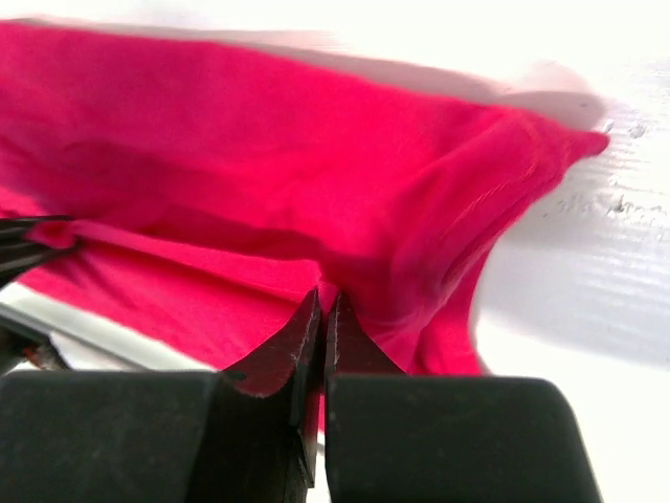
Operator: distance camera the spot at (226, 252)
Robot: The camera is 7.3 inches from the spot at (226, 252).
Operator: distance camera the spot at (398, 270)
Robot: The camera is 5.7 inches from the spot at (398, 270).
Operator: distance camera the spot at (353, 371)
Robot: The camera is 3.1 inches from the spot at (353, 371).
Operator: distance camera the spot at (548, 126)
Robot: The camera is 4.3 inches from the spot at (548, 126).
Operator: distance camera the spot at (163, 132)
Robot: The camera is 6.8 inches from the spot at (163, 132).
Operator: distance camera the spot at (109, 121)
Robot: The camera is 7.2 inches from the spot at (109, 121).
